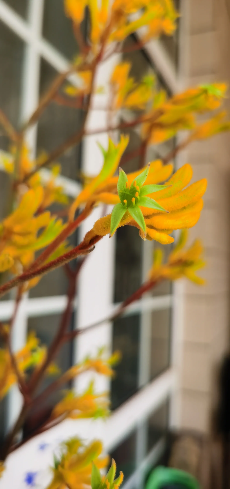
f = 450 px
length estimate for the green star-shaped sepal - 37 mm
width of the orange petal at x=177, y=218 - 9 mm
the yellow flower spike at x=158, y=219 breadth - 37 mm
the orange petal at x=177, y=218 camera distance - 211 mm
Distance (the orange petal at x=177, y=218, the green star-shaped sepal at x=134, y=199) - 24 mm
